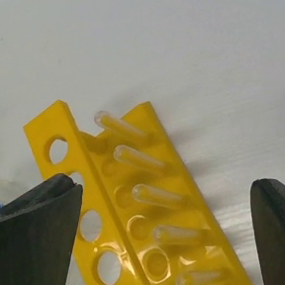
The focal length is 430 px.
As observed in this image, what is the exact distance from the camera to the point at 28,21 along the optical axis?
1.637 ft

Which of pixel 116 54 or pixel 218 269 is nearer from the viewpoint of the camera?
pixel 218 269

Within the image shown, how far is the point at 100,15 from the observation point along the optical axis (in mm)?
451

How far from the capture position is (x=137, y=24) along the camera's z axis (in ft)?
1.399

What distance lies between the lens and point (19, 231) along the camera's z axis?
0.314 ft

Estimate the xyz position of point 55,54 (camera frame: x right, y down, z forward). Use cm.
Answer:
(-9.4, -9.7, 46.9)

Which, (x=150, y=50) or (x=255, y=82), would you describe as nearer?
(x=255, y=82)

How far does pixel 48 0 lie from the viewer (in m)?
0.492

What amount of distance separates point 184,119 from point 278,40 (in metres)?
0.105

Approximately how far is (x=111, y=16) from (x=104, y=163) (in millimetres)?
192

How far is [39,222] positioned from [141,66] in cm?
31.9

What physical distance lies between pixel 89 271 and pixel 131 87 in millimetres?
189

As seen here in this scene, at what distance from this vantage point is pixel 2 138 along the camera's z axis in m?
0.476

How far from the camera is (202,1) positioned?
39.7cm

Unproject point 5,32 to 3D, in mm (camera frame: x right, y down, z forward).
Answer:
(-161, -131, 512)

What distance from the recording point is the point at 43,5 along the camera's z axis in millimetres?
494

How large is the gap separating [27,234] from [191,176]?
27.2cm

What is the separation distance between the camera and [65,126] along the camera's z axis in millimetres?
321

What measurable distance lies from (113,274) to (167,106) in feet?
0.533

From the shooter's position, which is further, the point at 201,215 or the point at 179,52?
the point at 179,52

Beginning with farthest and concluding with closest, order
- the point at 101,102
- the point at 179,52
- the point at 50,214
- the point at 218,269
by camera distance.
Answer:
the point at 101,102, the point at 179,52, the point at 218,269, the point at 50,214

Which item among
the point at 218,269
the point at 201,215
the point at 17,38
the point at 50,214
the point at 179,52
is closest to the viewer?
the point at 50,214

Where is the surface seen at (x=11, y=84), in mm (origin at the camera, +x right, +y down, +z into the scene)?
(-146, -65, 488)
